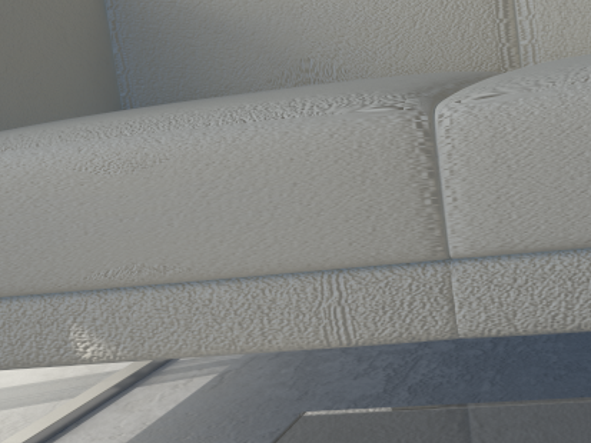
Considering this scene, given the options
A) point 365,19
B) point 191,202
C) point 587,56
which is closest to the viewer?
point 191,202

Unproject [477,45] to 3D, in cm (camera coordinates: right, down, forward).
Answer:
(24, -23, 164)

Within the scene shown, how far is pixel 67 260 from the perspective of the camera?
1.17 metres

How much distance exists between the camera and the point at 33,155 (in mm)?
1171

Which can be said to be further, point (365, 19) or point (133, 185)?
point (365, 19)

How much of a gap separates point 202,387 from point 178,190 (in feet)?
2.05

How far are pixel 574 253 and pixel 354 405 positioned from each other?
0.52 meters

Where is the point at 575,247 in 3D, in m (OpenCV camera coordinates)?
(0.23, 0.02, 1.04)

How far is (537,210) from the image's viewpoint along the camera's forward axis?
3.41 ft

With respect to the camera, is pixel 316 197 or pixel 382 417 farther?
pixel 316 197

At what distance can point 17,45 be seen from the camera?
155cm

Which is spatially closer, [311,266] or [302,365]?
[311,266]

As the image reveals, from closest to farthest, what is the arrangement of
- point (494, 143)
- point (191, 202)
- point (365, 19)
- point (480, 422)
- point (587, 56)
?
point (480, 422), point (494, 143), point (191, 202), point (587, 56), point (365, 19)

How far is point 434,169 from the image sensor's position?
3.49 ft

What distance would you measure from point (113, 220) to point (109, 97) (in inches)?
25.7

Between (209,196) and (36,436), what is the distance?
0.54 m

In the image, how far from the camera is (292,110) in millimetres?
1105

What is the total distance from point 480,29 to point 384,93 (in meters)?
0.57

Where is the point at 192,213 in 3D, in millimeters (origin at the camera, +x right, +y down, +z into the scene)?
(-91, -7, 1126)

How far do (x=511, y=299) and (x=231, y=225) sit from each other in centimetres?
25

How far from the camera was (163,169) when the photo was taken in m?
1.13

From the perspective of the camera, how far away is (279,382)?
1673mm

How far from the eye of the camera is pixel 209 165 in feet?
3.66
